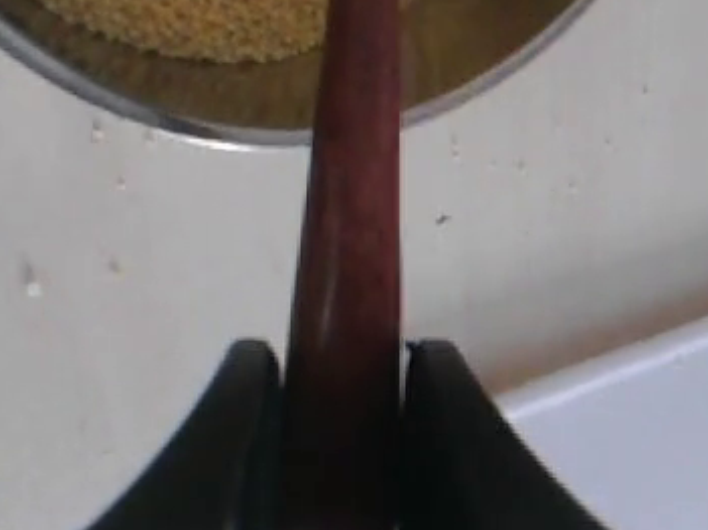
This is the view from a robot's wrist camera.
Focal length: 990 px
I'd like the distance from the camera to the slim dark reddish-brown wooden spoon seen at (x=351, y=111). Report lengths in inches. Just the number.
=> 4.3
From the camera's point of view, is the spot at (x=616, y=196) or the spot at (x=196, y=170) farther away?
=> spot at (x=616, y=196)
Which is at less depth: the spot at (x=309, y=71) or the spot at (x=47, y=353)?
=> spot at (x=309, y=71)
Tell me the distance between the camera and the spot at (x=418, y=240). Report lengths in inches. Just the number.
=> 10.2
quick q: the spot at (x=208, y=41) farther from cam than the spot at (x=73, y=410)?
=> no
